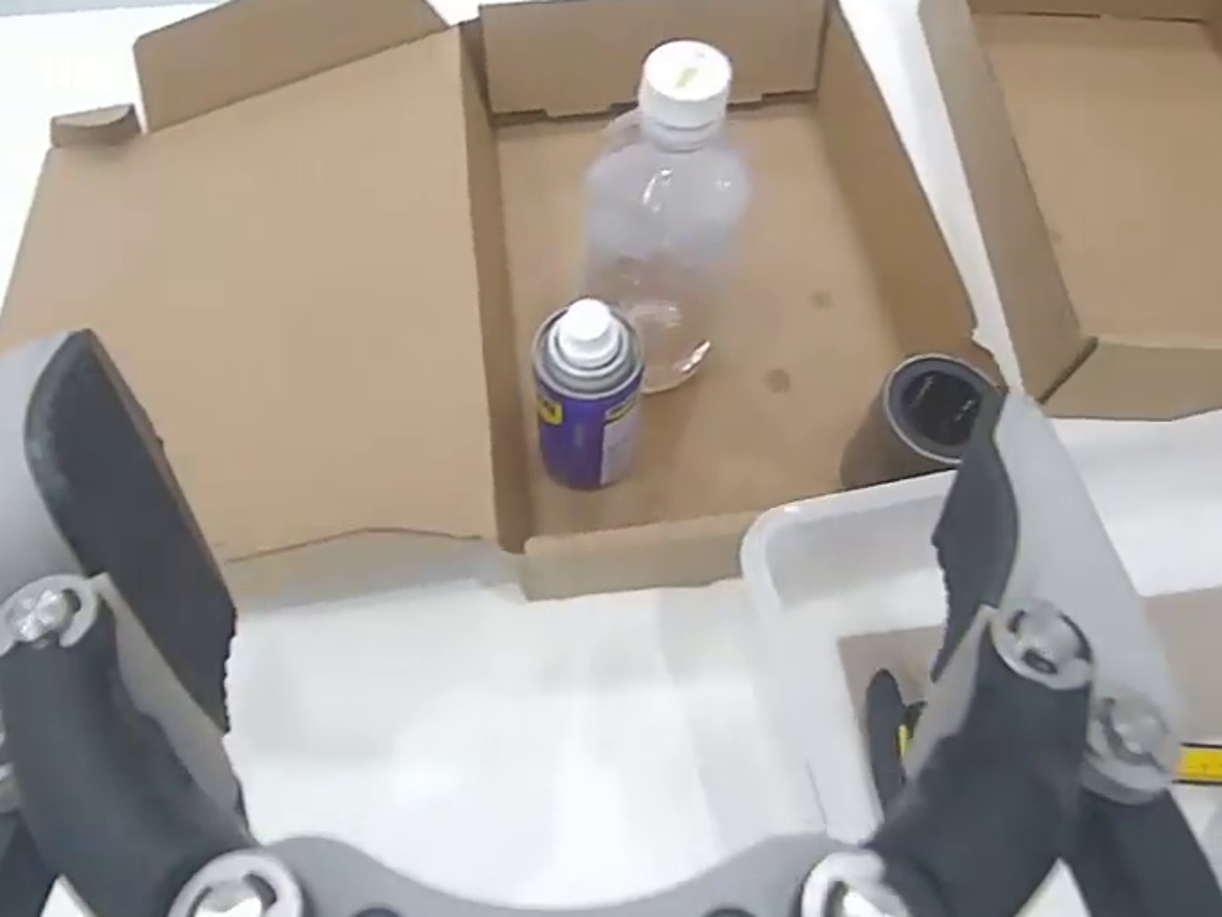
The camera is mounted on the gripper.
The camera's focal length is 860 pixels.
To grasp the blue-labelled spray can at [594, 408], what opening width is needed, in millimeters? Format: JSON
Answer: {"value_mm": 41}
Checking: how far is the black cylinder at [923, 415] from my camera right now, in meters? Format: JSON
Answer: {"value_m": 0.354}
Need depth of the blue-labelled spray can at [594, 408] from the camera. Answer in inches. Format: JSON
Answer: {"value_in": 13.3}
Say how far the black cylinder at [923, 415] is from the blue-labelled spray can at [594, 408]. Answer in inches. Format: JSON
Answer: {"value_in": 5.4}
